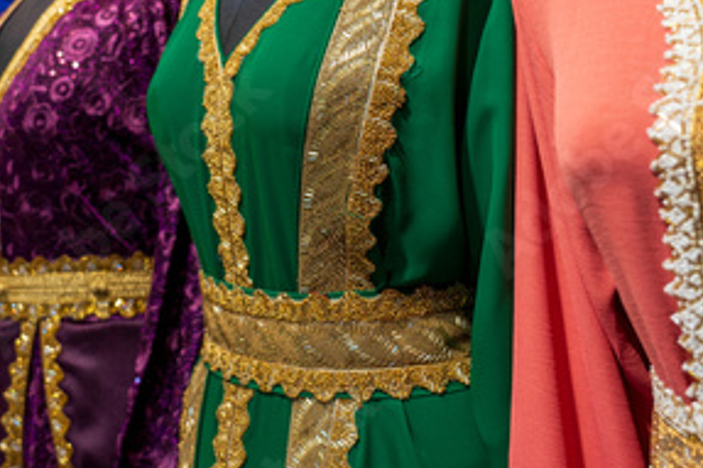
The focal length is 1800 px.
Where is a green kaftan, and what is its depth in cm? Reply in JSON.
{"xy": [410, 194], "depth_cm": 163.1}
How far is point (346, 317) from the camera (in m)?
1.673
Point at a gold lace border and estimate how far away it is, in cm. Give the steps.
Position in the image: (336, 305)
Endpoints: (206, 302), (469, 305)
Apparent size = sqrt((469 - 206)^2 + (305 - 302)^2) = 263 px
True size ≈ 24.4 cm
Distance from the camera = focal length * true size / apparent size = 1800 * 24.4 / 263 = 167.0 cm
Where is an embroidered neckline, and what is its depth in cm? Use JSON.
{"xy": [226, 89], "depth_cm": 173.1}
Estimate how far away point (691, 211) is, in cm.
132.9
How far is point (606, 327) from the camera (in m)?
1.450
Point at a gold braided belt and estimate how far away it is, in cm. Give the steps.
Position in the image: (339, 341)
Endpoints: (206, 336), (469, 344)
Apparent size = sqrt((469 - 206)^2 + (344 - 336)^2) = 263 px
True size ≈ 24.5 cm
Distance from the camera = focal length * true size / apparent size = 1800 * 24.5 / 263 = 167.7 cm
